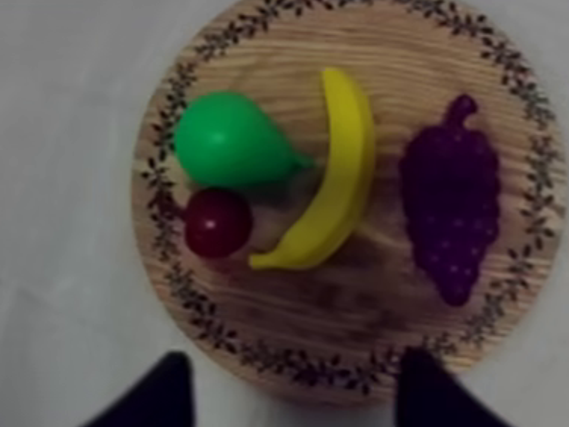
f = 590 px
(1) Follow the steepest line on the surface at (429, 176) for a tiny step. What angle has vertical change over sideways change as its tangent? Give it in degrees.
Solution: 23
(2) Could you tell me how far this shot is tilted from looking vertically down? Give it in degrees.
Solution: 12
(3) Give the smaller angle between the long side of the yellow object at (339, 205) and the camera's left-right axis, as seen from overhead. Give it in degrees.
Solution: 68
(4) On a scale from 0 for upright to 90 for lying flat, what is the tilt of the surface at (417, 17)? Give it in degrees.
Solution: 83
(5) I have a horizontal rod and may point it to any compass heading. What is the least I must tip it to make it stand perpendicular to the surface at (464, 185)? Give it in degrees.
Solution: 82
